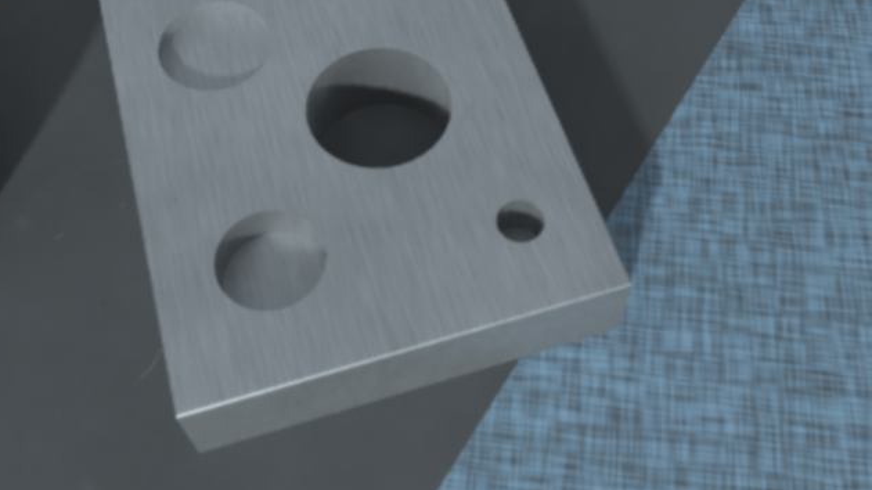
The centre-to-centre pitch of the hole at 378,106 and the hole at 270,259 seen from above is 0.054 m.
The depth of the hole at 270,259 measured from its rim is 0.012 m.
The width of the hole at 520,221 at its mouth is 0.013 m.
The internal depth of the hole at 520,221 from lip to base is 0.015 m.
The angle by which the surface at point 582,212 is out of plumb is 90 deg.
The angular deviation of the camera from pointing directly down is 27 deg.
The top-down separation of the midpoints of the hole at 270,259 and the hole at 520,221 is 0.065 m.
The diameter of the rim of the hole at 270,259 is 0.029 m.
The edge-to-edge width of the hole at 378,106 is 0.041 m.
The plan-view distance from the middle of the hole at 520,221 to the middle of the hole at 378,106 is 0.053 m.
